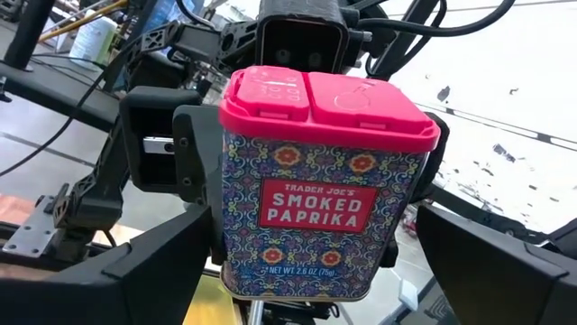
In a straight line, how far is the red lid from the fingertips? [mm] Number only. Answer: 54
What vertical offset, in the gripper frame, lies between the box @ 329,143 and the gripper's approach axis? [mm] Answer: up by 36
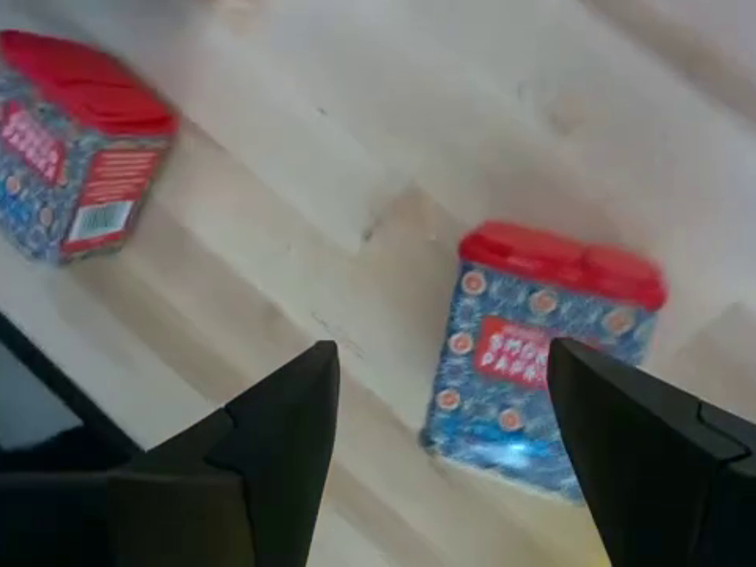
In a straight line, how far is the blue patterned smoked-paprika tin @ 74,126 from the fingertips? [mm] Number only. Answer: 192
